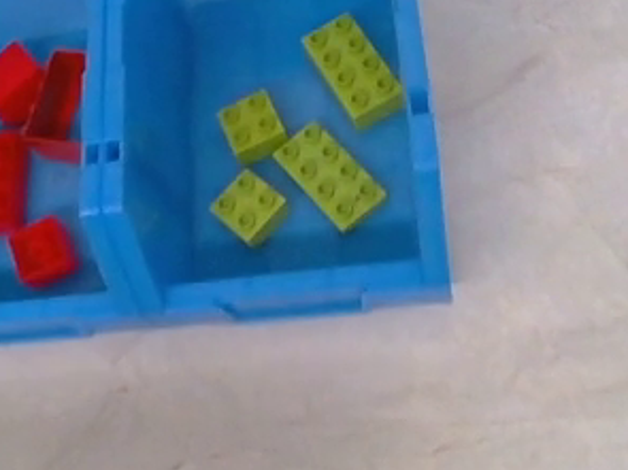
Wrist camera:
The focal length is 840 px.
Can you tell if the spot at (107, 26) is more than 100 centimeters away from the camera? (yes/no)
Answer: no
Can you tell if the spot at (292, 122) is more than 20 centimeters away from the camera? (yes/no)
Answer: yes
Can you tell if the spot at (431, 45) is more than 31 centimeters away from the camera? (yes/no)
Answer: yes
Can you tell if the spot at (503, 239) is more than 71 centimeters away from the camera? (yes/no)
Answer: no
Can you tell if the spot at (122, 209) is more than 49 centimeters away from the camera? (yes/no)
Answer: no
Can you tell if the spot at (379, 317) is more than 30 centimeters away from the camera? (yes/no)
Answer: yes
